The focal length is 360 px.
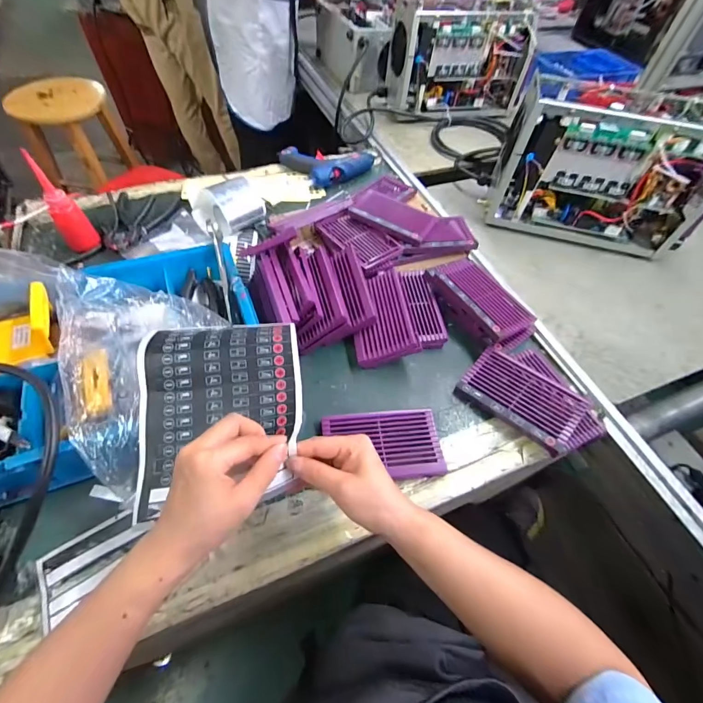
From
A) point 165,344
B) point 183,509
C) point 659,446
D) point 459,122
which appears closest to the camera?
point 183,509

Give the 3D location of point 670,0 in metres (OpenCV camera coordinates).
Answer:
(1.179, -1.299, 1.347)

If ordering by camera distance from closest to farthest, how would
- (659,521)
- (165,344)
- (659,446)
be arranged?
(165,344)
(659,521)
(659,446)

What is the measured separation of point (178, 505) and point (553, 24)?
264.4 centimetres

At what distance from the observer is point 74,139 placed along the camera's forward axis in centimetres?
114.2

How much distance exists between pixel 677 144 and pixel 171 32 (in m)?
1.767

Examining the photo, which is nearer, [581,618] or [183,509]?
[183,509]

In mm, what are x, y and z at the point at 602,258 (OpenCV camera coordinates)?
(504, -187, 729)

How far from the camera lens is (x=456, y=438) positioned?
18.97 inches

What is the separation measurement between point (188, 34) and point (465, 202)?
1.448m

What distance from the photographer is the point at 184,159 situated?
80.79 inches

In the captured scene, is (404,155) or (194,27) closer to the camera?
(404,155)

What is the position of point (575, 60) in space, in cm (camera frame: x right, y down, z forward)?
(77.8, -101.2, 126.1)

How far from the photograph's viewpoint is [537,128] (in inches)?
24.57

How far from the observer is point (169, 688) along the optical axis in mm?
876

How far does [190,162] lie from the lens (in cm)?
206.3

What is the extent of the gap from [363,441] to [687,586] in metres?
0.516

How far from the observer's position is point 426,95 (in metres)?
1.022

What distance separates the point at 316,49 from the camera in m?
1.309

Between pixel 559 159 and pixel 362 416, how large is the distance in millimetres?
604

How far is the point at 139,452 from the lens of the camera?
367 mm

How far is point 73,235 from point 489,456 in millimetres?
750

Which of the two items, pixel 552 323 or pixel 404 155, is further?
pixel 404 155
